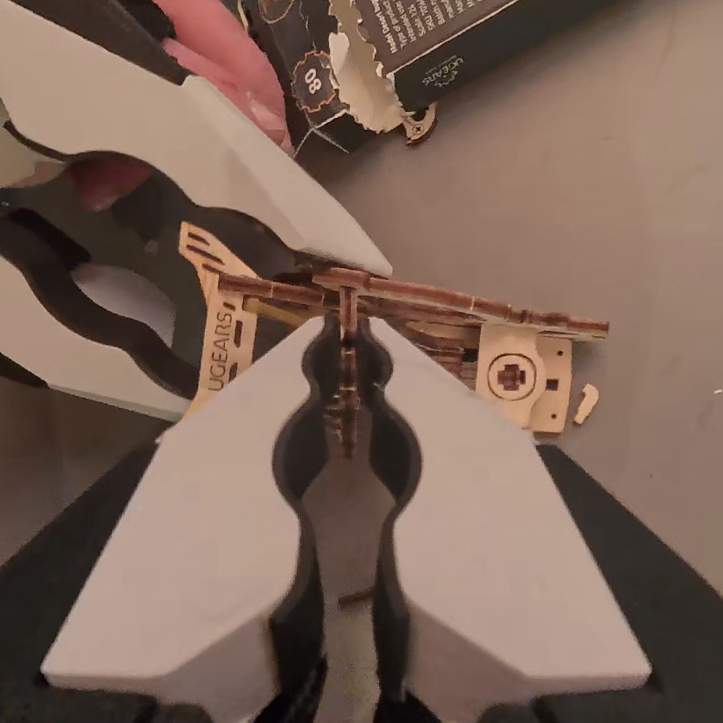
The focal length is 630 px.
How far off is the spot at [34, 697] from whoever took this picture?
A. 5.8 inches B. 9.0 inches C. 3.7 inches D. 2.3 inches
D
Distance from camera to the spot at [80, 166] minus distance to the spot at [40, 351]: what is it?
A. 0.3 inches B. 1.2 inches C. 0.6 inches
B
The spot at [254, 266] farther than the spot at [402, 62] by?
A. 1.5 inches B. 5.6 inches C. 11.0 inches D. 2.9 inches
A
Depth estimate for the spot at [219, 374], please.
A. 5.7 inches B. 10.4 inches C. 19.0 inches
A
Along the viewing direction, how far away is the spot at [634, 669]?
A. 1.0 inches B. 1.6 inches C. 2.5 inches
C
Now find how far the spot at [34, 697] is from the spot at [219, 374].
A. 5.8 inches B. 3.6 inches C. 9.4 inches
B
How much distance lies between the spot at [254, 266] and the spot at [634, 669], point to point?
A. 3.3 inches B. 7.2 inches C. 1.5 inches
B
